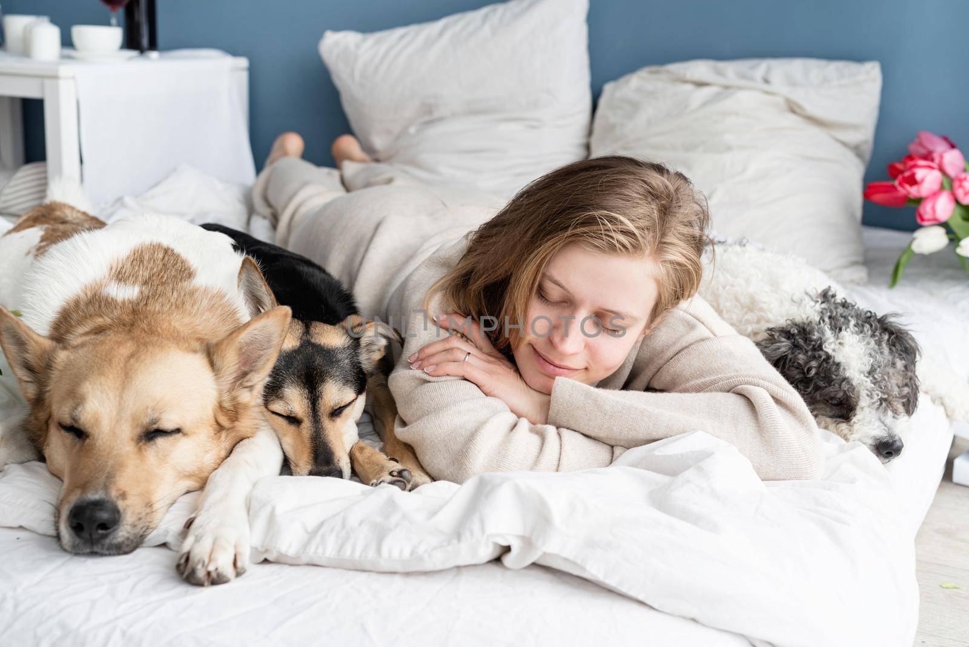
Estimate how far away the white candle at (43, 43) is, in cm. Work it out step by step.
Edge pixels: (43, 20), (43, 60)
Physical size: about 17.2 cm
Size in pixels = 60 - 20 = 40 px
Focal length: about 810 px
Depth = focal length * physical size / size in pixels = 810 * 17.2 / 40 = 348.3 cm
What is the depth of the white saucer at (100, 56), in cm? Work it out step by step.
Edge pixels: (61, 55), (137, 56)
Physical size: about 32.8 cm
Size in pixels = sqrt((137 - 61)^2 + (56 - 55)^2) = 76 px
Depth = focal length * physical size / size in pixels = 810 * 32.8 / 76 = 349.6 cm
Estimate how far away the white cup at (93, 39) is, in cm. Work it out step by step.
Edge pixels: (71, 37), (122, 40)
Physical size: about 22.1 cm
Size in pixels = sqrt((122 - 71)^2 + (40 - 37)^2) = 51 px
Depth = focal length * physical size / size in pixels = 810 * 22.1 / 51 = 351.0 cm
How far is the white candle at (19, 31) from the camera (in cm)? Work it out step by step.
Edge pixels: (0, 21), (48, 21)
Physical size: about 21.7 cm
Size in pixels = 48 - 0 = 48 px
Depth = focal length * physical size / size in pixels = 810 * 21.7 / 48 = 366.2 cm
